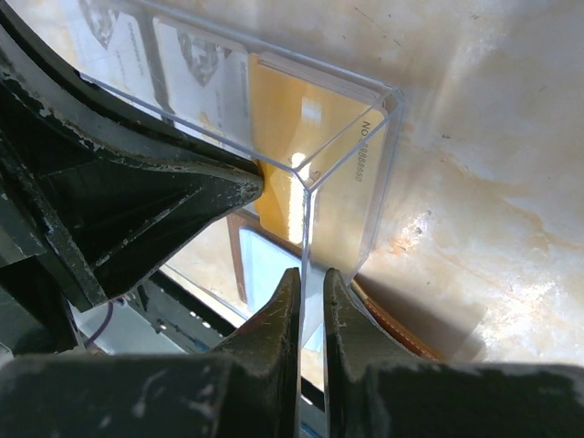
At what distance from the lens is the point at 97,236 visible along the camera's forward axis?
13.9 cm

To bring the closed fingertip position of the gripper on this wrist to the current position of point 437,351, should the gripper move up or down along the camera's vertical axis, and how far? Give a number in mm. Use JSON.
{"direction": "down", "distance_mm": 51}

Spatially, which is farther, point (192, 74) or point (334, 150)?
point (192, 74)

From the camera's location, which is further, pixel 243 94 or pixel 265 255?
pixel 265 255

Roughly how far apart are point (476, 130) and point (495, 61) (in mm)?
23

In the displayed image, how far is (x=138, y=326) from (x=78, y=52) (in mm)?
427

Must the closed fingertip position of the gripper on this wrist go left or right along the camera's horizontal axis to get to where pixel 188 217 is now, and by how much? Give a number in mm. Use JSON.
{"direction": "left", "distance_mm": 50}

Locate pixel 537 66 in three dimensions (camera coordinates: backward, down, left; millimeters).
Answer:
(-106, -43, -69)

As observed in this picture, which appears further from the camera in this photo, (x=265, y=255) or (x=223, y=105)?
(x=265, y=255)

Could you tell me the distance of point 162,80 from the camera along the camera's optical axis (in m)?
0.22

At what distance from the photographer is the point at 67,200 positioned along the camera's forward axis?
12.4cm

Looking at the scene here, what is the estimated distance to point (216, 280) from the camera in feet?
1.09

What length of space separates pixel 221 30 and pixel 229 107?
0.03 metres

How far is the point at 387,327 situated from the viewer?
0.21m

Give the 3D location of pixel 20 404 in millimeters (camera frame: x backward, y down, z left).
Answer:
(-33, 15, 21)

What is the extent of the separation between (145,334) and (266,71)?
0.52 meters

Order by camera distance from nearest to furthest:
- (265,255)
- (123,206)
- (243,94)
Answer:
(123,206), (243,94), (265,255)

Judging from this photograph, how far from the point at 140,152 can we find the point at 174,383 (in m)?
0.10

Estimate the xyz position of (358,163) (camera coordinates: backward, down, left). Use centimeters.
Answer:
(-15.6, -2.2, -2.7)

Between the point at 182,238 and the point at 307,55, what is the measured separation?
0.09 meters

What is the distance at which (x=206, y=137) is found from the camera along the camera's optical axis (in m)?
0.21

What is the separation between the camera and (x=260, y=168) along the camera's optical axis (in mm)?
189

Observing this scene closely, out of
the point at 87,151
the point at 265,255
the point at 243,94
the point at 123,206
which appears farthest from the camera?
the point at 265,255

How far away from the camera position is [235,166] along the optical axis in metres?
0.17

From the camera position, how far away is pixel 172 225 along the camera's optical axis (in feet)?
0.52

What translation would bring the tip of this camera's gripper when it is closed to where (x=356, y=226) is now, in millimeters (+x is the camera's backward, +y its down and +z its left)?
(-33, -18, -21)

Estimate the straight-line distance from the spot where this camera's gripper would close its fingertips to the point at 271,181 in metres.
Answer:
0.06
